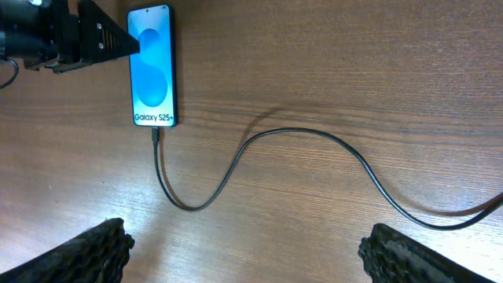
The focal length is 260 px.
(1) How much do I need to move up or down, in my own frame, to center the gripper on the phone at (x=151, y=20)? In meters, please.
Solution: It's 0.076 metres up.
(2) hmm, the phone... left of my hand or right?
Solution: Left, as far as I can tell.
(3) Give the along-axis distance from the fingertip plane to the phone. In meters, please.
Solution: Close to 0.300 metres.
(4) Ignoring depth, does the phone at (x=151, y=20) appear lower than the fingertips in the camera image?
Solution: No.
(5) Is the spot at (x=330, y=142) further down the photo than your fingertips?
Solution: No.
